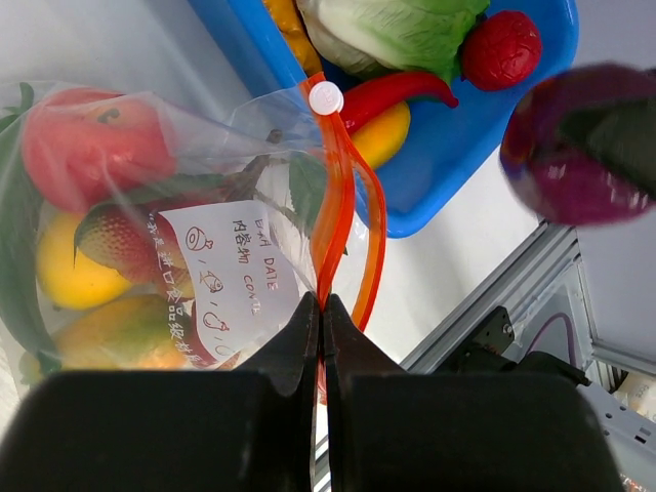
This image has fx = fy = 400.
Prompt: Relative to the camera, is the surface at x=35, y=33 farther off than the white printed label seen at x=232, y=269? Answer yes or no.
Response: yes

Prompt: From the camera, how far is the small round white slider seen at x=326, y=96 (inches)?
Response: 7.2

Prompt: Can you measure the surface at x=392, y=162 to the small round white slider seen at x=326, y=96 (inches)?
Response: 7.8

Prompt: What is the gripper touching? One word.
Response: Bag

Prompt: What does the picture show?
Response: A robot gripper is at a clear bag filled with fruit and vegetables, next to a blue container of more produce on a light surface.

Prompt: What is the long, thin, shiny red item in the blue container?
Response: A red chili pepper

